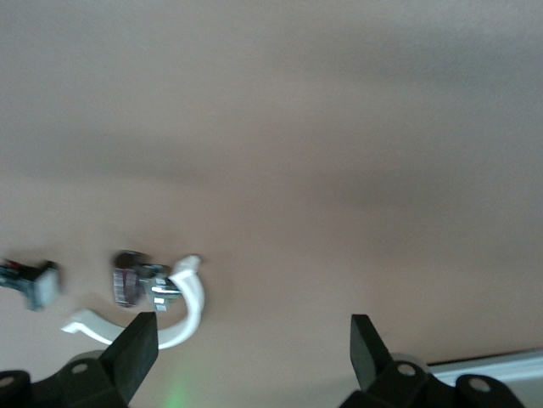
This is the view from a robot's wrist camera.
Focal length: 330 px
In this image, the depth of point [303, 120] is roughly eleven inches.
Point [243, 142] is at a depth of twelve inches.
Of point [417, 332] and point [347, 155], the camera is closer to point [347, 155].
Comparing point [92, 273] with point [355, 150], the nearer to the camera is point [355, 150].
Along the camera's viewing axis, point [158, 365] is nineteen inches out.
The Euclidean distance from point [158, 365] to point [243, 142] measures fourteen inches.
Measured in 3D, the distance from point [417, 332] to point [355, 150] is eleven inches.
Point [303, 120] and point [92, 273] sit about twelve inches from each other.
